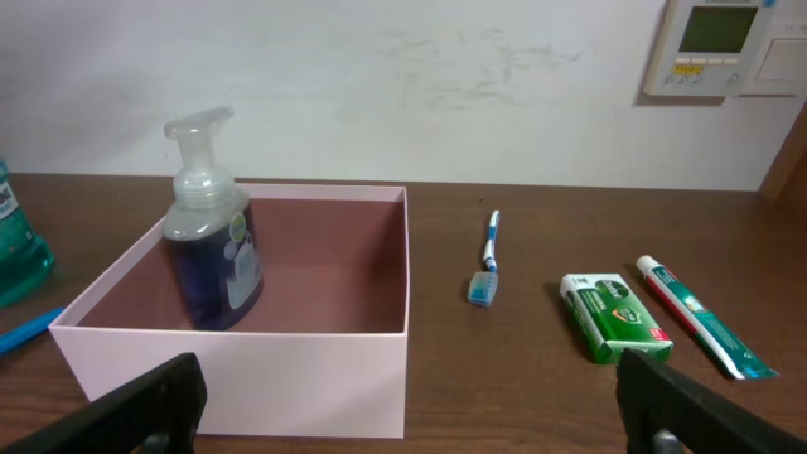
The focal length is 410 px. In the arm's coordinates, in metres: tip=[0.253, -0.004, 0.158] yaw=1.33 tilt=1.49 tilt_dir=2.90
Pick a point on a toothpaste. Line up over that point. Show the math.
Toothpaste: pixel (744, 366)
Where the gripper would land: below the image
Error right in the image: about 0.265 m
Error up in the image: about 0.153 m
Image right, in the arm's axes = (cos(yaw), sin(yaw)) = (cos(1.33), sin(1.33)) = (0.238, 0.971)
Image up, in the arm's axes = (-sin(yaw), cos(yaw)) = (-0.971, 0.238)
Move = error right * image right + error up * image up = 0.265 * (0.238, 0.971) + 0.153 * (-0.971, 0.238) = (-0.085, 0.294) m
Target = tip + move = (0.253, -0.004) + (-0.085, 0.294) = (0.168, 0.290) m
Distance to move = sqrt((-0.085)^2 + 0.294^2) = 0.306 m
Already lined up (within 0.02 m)? 0.306 >= 0.02, so no
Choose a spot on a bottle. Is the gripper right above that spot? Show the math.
Bottle: pixel (208, 228)
Where the gripper would land: below the image
Error right in the image: about -0.138 m
Error up in the image: about 0.193 m
Image right, in the arm's axes = (cos(yaw), sin(yaw)) = (cos(1.33), sin(1.33)) = (0.238, 0.971)
Image up, in the arm's axes = (-sin(yaw), cos(yaw)) = (-0.971, 0.238)
Move = error right * image right + error up * image up = -0.138 * (0.238, 0.971) + 0.193 * (-0.971, 0.238) = (-0.220, -0.088) m
Target = tip + move = (0.253, -0.004) + (-0.220, -0.088) = (0.033, -0.092) m
Distance to move = sqrt((-0.220)^2 + (-0.088)^2) = 0.237 m
Lined up (within 0.02 m)? 0.237 >= 0.02, so no
